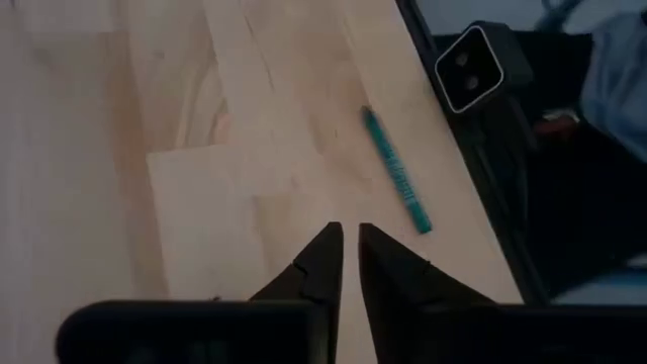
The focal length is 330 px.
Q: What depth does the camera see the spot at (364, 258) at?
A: 9.4 centimetres.
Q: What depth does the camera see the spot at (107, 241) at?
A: 15.5 centimetres.
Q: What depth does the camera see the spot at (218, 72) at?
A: 20.3 centimetres.
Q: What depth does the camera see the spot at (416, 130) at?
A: 23.4 centimetres.
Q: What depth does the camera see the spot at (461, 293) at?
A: 6.2 centimetres.
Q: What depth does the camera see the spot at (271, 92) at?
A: 20.9 centimetres.
